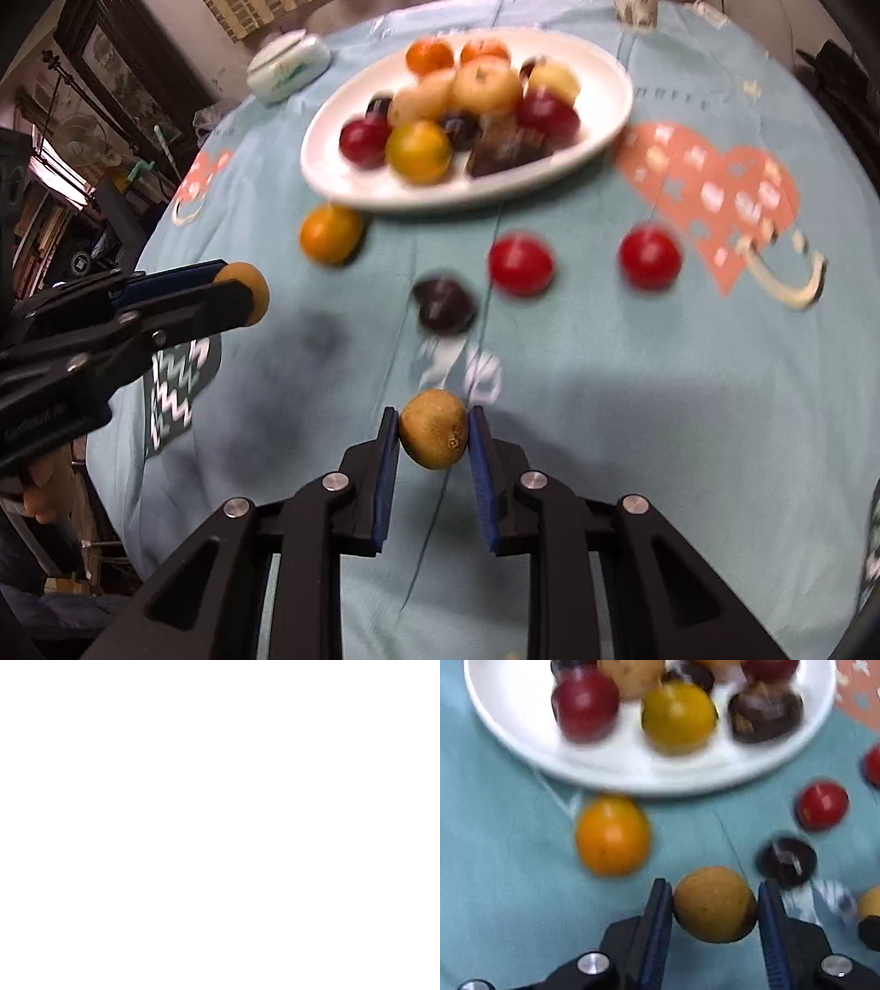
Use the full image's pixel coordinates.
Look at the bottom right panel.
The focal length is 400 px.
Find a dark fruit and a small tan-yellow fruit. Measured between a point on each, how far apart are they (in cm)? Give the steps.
Dark fruit: at (786, 860), depth ≈ 20.0 cm
Small tan-yellow fruit: at (715, 905), depth ≈ 11.6 cm
Offset across the image ≈ 3.7 cm
Depth offset = 20.0 − 11.6 = 8.4 cm
Total distance = √(offset across the image² + depth offset²) = √(3.7² + 8.4²) = 9.2 cm
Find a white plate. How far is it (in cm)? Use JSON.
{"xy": [506, 662], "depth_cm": 23.5}
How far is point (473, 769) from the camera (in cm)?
20.6
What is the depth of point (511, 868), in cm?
18.5
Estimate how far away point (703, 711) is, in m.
0.211
